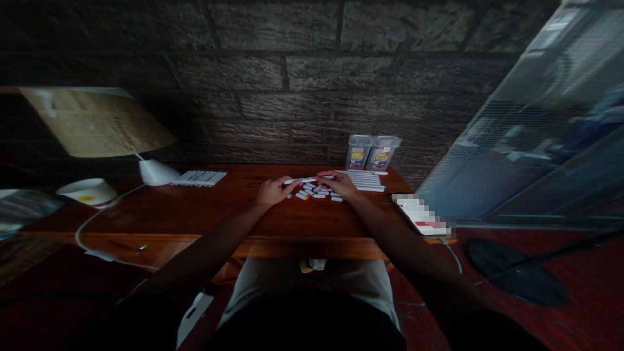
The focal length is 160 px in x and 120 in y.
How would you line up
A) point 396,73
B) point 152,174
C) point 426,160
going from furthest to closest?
point 426,160 > point 152,174 > point 396,73

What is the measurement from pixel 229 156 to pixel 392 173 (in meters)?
0.652

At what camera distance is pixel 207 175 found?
0.534 m

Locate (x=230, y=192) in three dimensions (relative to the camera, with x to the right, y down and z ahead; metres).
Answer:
(-0.255, 0.061, 0.469)

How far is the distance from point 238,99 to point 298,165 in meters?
0.355

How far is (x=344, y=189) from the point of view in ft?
1.285

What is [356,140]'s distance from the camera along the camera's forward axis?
0.507 metres

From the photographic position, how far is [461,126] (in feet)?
1.749

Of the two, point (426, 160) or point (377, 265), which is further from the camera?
point (426, 160)

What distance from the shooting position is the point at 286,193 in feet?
1.365

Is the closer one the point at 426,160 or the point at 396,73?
the point at 396,73

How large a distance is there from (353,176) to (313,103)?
344mm

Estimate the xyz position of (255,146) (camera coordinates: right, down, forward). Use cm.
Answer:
(-23.5, -16.1, 60.7)

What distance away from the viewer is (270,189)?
1.284ft

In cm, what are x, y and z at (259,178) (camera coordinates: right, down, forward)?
(-19.6, 0.8, 54.3)

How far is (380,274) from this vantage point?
0.419 metres

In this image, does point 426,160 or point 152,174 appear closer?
point 152,174

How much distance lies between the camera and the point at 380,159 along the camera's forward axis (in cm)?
54.8

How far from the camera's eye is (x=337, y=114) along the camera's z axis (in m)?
0.512

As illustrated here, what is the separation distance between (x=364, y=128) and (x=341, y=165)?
205mm

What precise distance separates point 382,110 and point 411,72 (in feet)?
0.428

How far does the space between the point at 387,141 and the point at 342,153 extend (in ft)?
0.572

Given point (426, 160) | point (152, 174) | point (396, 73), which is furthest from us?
point (426, 160)
